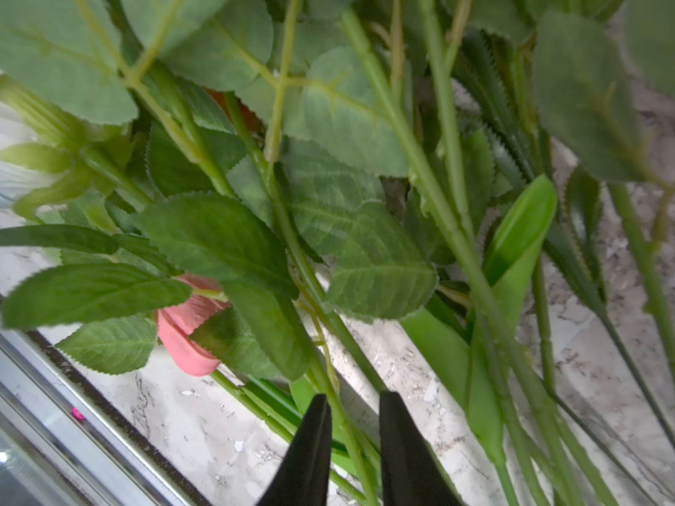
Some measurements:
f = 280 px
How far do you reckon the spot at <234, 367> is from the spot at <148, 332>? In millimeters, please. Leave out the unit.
69
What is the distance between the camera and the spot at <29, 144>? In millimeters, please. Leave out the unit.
106
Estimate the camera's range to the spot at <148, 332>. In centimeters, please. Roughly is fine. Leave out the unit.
16
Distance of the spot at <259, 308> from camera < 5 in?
yes
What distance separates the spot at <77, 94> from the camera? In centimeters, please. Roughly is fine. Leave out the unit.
8
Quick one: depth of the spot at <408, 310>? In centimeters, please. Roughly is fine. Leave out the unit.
8
